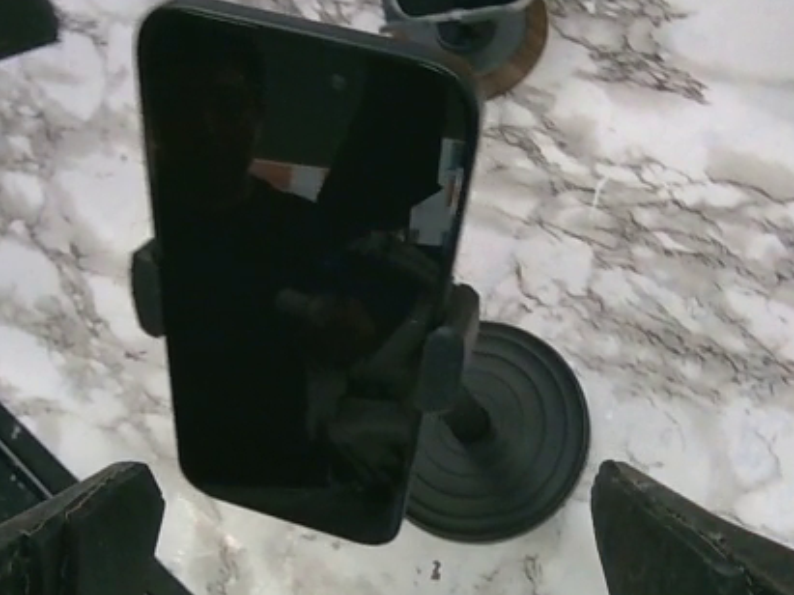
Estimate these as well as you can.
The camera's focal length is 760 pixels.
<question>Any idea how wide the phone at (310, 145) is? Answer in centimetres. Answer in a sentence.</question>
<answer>The real-world width of the phone at (310, 145) is close to 6.8 centimeters.</answer>
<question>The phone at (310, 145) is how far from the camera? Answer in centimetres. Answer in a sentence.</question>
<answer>The phone at (310, 145) has a depth from the camera of 15.2 centimeters.</answer>
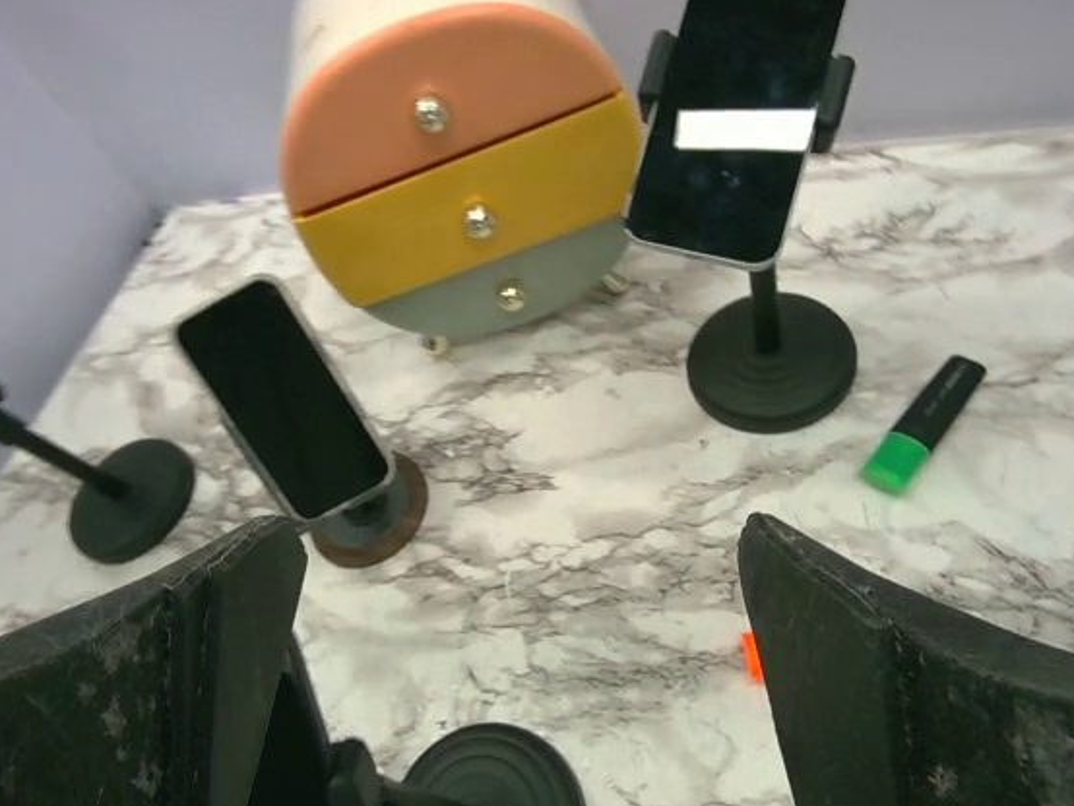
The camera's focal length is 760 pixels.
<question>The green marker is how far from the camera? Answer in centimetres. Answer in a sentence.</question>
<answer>The green marker has a depth from the camera of 45.0 centimeters.</answer>
